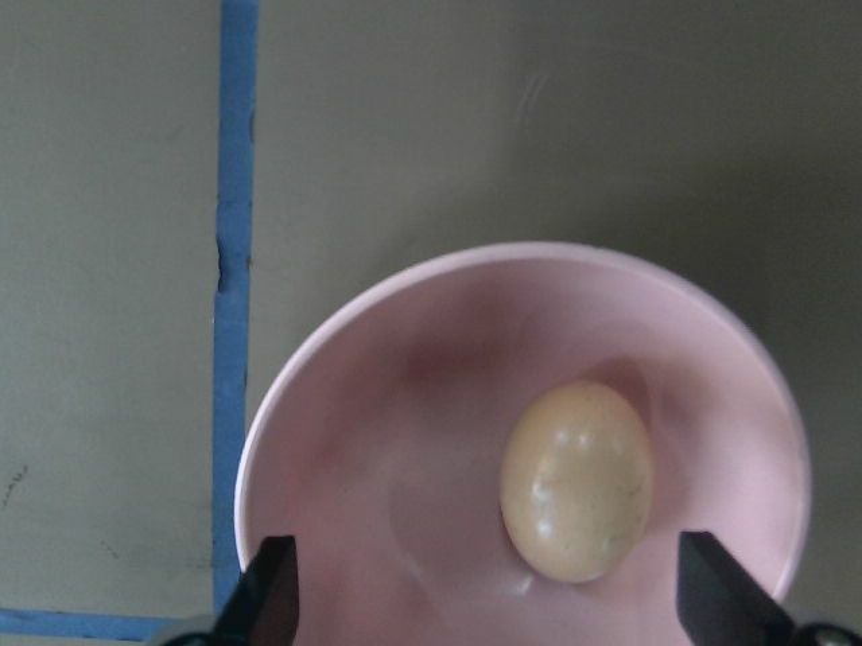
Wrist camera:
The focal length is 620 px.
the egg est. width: 42mm
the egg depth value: 169mm
